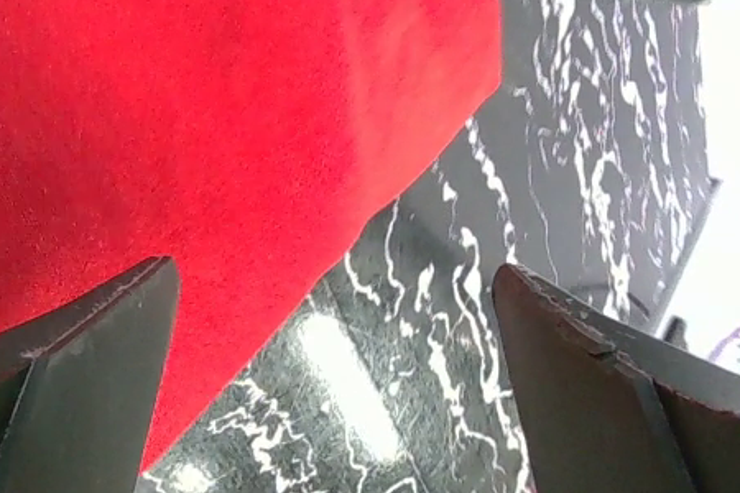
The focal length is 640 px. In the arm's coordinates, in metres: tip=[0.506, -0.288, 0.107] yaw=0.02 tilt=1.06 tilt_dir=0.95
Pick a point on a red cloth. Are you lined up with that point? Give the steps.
Red cloth: at (134, 27)
Going straight down, the gripper lands at: (190, 245)
Offset right in the image ≈ -0.021 m
Offset up in the image ≈ 0.059 m
Image right, in the arm's axes = (cos(yaw), sin(yaw)) = (cos(0.02), sin(0.02)) = (1.000, 0.020)
Image up, in the arm's axes = (-sin(yaw), cos(yaw)) = (-0.020, 1.000)
Move = offset right · image right + offset up · image up = -0.021 · (1.000, 0.020) + 0.059 · (-0.020, 1.000) = (-0.022, 0.059) m
New position = tip + move = (0.506, -0.288) + (-0.022, 0.059) = (0.484, -0.229) m
Length of the move = √((-0.022)² + 0.059²) = 0.063 m
Lined up (within 0.02 m)? 0.063 ≥ 0.02, so no
